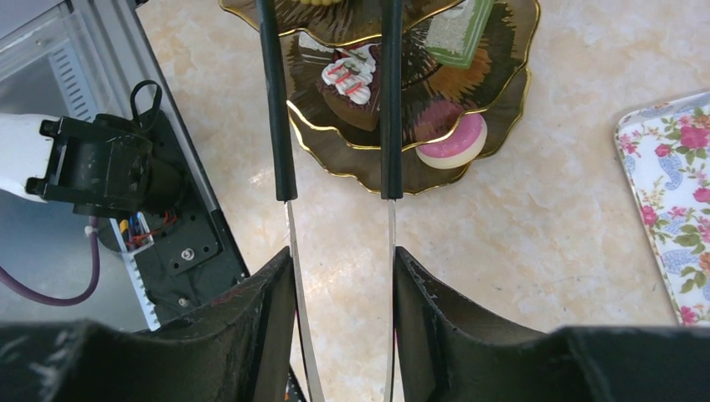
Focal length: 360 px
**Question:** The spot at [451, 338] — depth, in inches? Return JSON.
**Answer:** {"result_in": 2.4}

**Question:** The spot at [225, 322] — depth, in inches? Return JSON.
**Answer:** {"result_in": 2.9}

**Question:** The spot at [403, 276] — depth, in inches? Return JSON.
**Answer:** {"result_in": 4.5}

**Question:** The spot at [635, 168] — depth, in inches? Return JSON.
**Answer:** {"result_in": 14.0}

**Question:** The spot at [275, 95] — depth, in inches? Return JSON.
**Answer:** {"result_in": 4.9}

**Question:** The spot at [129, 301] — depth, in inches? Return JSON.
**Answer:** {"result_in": 16.4}

